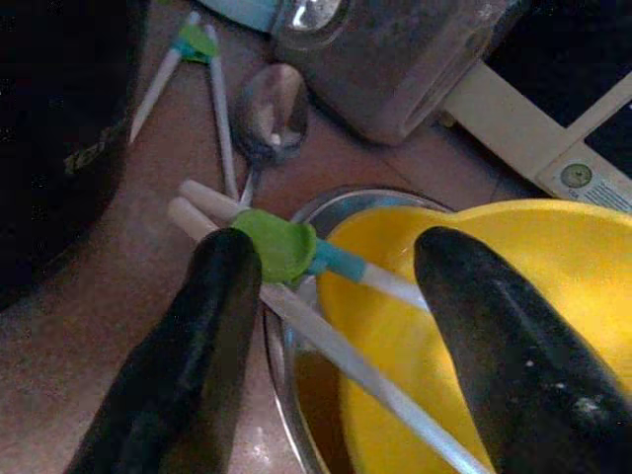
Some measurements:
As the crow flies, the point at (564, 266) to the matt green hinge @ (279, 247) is 11 centimeters.
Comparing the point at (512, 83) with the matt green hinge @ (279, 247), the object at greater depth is the point at (512, 83).
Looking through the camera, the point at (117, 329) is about 13 centimeters away.
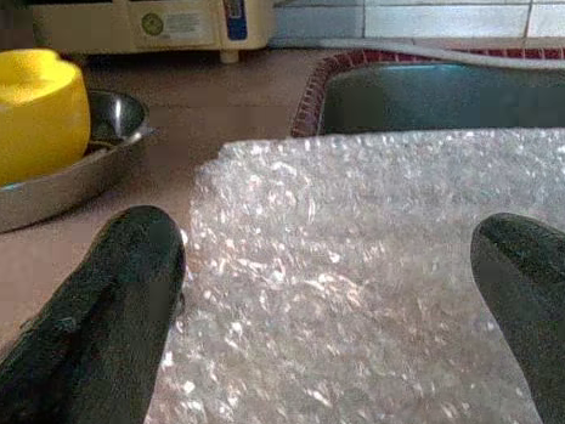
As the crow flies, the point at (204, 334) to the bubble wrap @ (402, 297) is 6 centimeters.
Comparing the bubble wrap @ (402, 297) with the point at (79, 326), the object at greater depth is the bubble wrap @ (402, 297).
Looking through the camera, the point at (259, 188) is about 19 centimeters away.
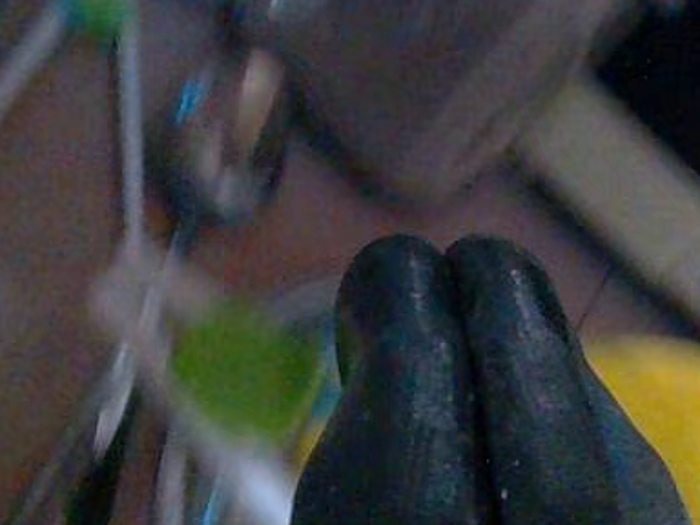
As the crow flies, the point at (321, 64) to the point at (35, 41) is 9 centimeters.
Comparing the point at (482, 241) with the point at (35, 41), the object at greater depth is the point at (35, 41).
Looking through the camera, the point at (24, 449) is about 15 centimeters away.
